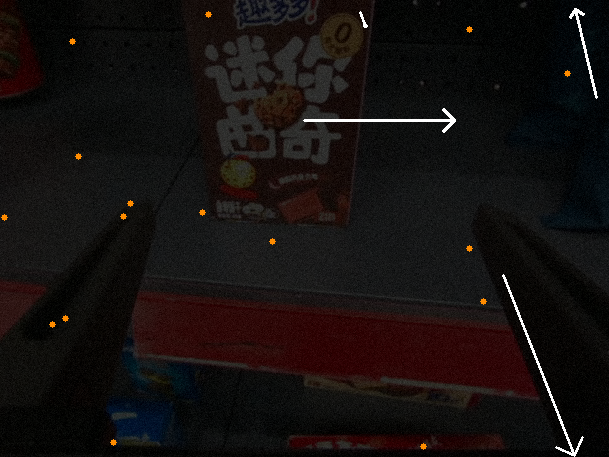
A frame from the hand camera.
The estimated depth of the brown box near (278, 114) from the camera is 239 mm.
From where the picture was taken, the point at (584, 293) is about 89 mm away.
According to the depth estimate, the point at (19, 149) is 348 mm from the camera.
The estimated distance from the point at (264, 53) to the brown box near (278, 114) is 34 mm.
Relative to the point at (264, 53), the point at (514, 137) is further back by 166 mm.
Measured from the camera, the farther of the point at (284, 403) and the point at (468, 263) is the point at (284, 403).
